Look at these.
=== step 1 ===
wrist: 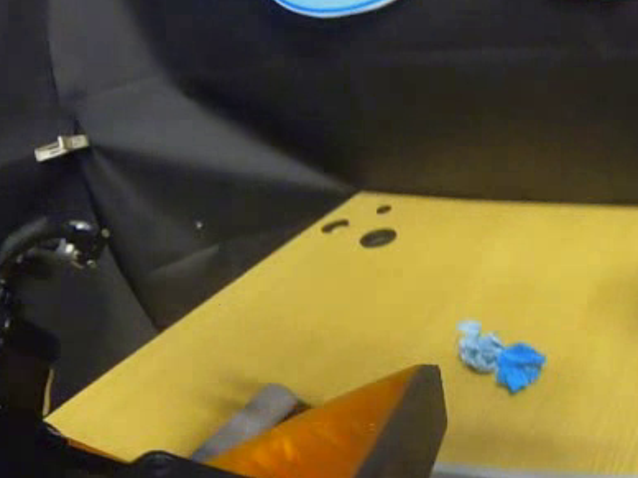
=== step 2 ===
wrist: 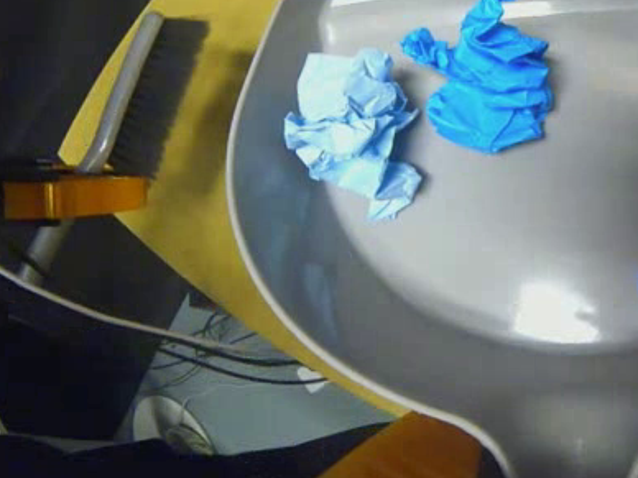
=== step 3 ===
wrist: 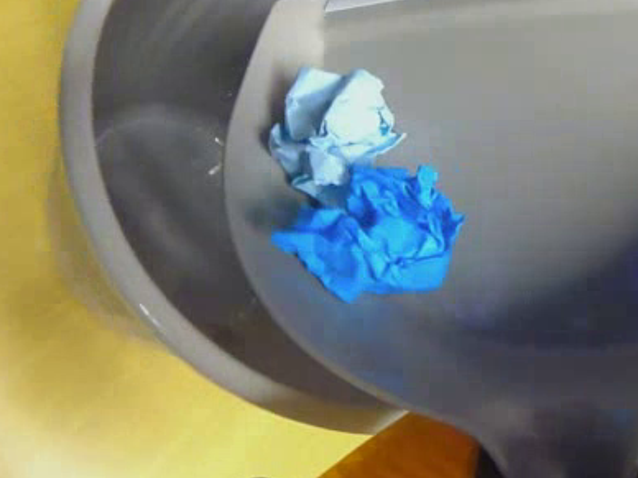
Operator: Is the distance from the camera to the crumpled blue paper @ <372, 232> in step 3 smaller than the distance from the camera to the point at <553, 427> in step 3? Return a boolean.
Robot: false
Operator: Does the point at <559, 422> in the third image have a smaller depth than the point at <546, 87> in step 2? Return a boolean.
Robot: true
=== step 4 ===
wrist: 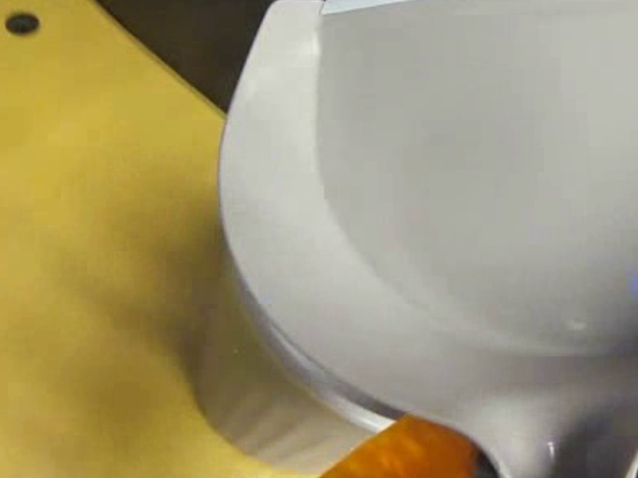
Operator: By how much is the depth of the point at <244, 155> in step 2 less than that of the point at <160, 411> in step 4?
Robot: 282 mm
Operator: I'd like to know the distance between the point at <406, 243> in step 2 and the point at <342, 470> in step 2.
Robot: 84 mm
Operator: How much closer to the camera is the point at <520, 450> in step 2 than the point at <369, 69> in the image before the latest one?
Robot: 74 mm
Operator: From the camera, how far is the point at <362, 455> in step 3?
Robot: 111 mm
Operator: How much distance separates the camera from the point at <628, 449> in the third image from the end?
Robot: 89 mm
